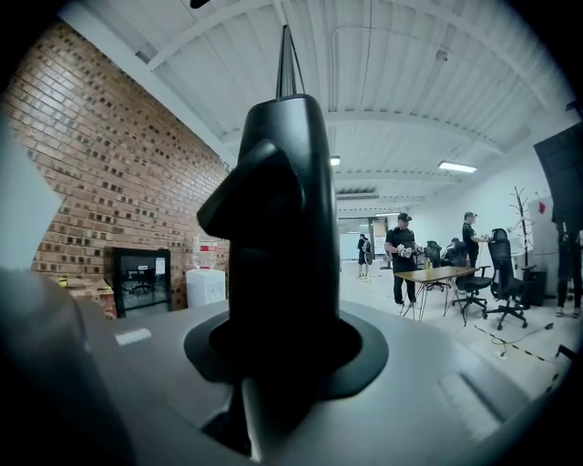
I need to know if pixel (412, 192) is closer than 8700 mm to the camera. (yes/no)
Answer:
Yes.
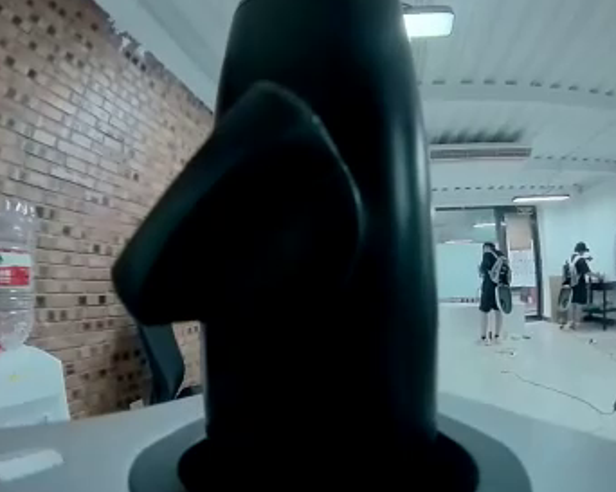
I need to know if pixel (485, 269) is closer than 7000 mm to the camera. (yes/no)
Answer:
Yes.
